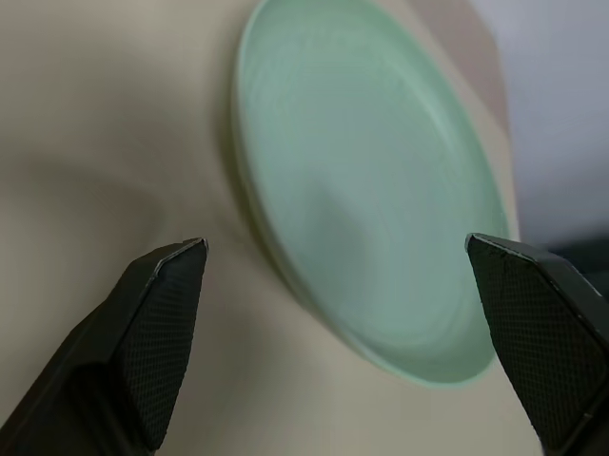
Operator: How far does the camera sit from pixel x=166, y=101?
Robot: Approximately 12.9 cm.
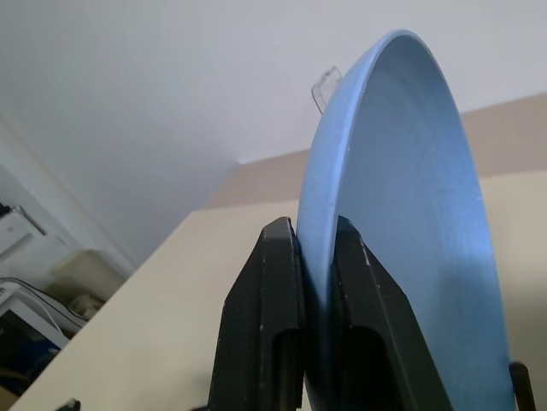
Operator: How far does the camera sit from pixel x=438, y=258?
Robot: Approximately 19.1 cm.
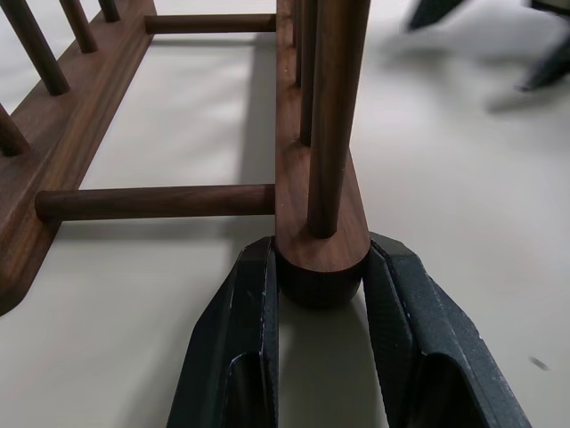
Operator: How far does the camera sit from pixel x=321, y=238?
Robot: Approximately 8.8 cm.
